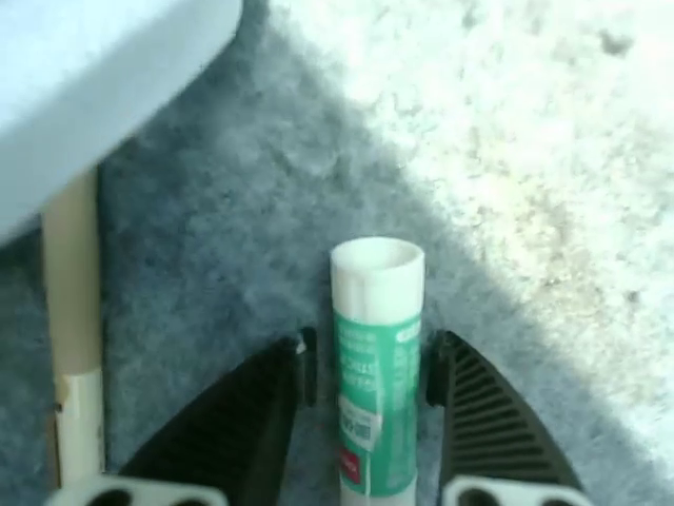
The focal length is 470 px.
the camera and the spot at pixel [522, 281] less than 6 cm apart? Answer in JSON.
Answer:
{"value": false}
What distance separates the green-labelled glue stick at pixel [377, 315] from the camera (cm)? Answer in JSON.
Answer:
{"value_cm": 10.1}
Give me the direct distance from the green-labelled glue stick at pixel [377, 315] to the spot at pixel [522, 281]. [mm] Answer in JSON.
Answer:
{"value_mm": 38}
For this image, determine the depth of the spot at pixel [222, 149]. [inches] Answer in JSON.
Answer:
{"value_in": 4.0}
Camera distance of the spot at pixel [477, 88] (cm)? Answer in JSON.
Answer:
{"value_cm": 9.9}
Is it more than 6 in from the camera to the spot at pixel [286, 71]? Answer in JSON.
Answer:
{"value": false}
